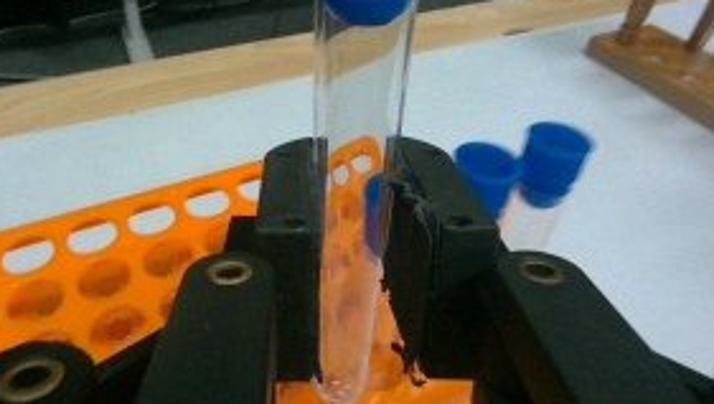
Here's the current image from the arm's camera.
distance from camera to the orange rack at 16,293: 17.7 cm.
the orange rack at 16,293 distance from point 600,166: 31.0 cm.
camera range gap point 143,57 over point 49,87: 115.2 cm.
estimated depth of point 105,196: 27.8 cm.
point 168,85 z-depth: 39.8 cm.
